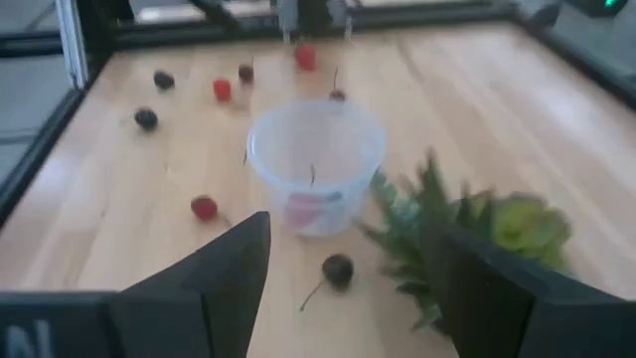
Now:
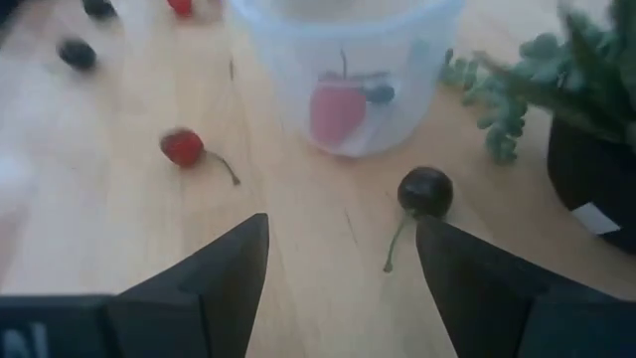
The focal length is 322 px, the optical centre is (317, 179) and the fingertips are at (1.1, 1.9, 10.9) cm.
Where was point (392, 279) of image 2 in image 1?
[302, 316]
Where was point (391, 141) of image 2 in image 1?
[330, 232]
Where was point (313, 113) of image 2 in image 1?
[288, 206]
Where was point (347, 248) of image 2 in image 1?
[285, 292]
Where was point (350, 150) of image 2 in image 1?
[305, 233]
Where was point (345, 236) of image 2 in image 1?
[286, 285]
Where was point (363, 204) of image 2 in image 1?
[303, 268]
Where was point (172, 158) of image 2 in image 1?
[196, 213]
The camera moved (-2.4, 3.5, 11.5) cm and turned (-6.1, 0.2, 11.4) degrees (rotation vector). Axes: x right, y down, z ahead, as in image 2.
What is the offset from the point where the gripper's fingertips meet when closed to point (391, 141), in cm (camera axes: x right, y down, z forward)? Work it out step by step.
Same point in image 1: (330, 232)
Lens distortion: small
With the camera's turn undone = (330, 232) rotated by (6.1, -0.2, -11.4) degrees = (335, 194)
Shift in x = 335 - 391 = -56 px
Pixels from centre = 335 - 317 = 18 px
Depth = (focal length * move right - pixels from centre * move ahead) / shift = (322 * (-2.4) - 18 * 11.5) / (-56) = (-772.8 - 207) / (-56) = -979.8 / (-56) = 17.5 cm
Right of the camera = (x - centre x) * depth / focal length = (391 - 317) * 17.5 / 322 = 4.0 cm
Down from the camera = (y - centre y) * depth / focal length = (141 - 179) * 17.5 / 322 = -2.1 cm
From the fingertips = (right, down, depth) - fingertips = (4.0, -2.1, 17.5) - (1.1, 1.9, 10.9) = (2.9, -4.0, 6.6) cm
Between the fingers? no
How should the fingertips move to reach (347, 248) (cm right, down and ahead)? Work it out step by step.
Same point in image 1: (285, 292)
Lens distortion: small
With the camera's turn undone = (285, 292) rotated by (6.1, -0.2, -11.4) degrees = (304, 259)
Shift in x = 304 - 347 = -43 px
Pixels from centre = 304 - 317 = -13 px
Depth = (focal length * move right - pixels from centre * move ahead) / shift = (322 * (-2.4) - (-13) * 11.5) / (-43) = (-772.8 - (-149.5)) / (-43) = -623.3 / (-43) = 14.5 cm
Right of the camera = (x - centre x) * depth / focal length = (347 - 317) * 14.5 / 322 = 1.4 cm
Down from the camera = (y - centre y) * depth / focal length = (248 - 179) * 14.5 / 322 = 3.1 cm
From the fingertips = (right, down, depth) - fingertips = (1.4, 3.1, 14.5) - (1.1, 1.9, 10.9) = (0.3, 1.2, 3.6) cm
Between the fingers? no
